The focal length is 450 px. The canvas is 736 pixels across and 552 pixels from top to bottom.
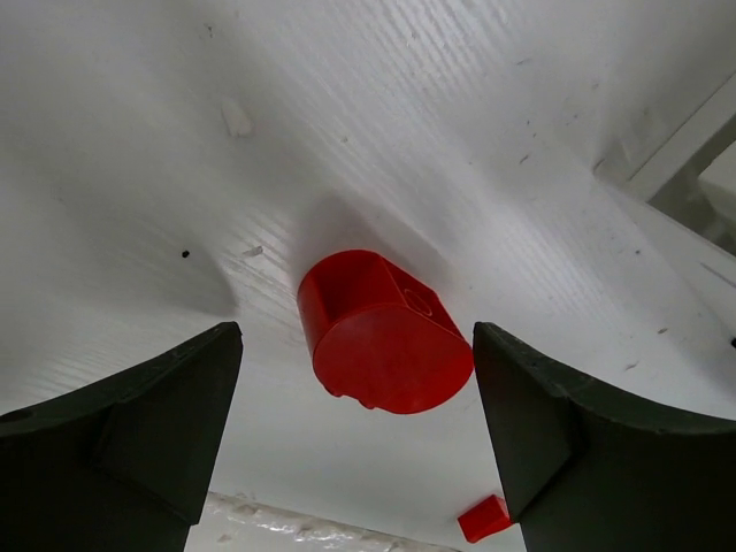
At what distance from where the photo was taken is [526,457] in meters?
0.097

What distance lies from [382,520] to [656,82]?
0.863 ft

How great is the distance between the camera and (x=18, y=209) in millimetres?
117

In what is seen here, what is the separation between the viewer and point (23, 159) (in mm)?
111

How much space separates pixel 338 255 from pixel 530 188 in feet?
0.239

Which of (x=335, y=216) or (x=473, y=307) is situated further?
(x=473, y=307)

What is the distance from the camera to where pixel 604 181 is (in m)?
0.166

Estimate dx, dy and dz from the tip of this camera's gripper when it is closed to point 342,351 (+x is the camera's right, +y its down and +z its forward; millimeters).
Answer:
(-3, 5, -13)

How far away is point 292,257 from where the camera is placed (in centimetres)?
14.9

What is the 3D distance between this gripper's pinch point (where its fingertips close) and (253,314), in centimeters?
3.7

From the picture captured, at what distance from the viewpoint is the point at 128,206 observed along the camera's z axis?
125 millimetres

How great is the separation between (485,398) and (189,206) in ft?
0.338

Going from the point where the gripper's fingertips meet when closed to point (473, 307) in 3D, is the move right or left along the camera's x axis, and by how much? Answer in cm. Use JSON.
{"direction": "right", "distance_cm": 4.8}

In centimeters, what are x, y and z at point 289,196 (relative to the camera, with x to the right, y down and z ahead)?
(-2.5, -2.6, 13.7)

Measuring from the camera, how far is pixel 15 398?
0.492 feet

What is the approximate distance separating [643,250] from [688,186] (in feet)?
0.166

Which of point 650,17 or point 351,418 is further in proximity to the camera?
point 351,418

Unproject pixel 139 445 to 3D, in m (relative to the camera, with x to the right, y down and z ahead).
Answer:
(-0.045, 0.032, 0.087)

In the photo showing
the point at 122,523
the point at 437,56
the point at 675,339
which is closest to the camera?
the point at 122,523

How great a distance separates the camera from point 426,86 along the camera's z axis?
0.129 meters

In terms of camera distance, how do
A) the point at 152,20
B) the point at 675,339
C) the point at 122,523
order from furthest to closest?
the point at 675,339 > the point at 152,20 > the point at 122,523

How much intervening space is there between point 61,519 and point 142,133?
89mm

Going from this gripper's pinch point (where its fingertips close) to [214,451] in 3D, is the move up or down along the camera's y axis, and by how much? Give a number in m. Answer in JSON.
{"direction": "down", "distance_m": 0.032}

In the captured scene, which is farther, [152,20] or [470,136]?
[470,136]

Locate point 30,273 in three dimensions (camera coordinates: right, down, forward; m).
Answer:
(-0.097, -0.003, 0.127)

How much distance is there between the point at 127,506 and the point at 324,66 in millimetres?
110

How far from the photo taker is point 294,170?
0.132 meters
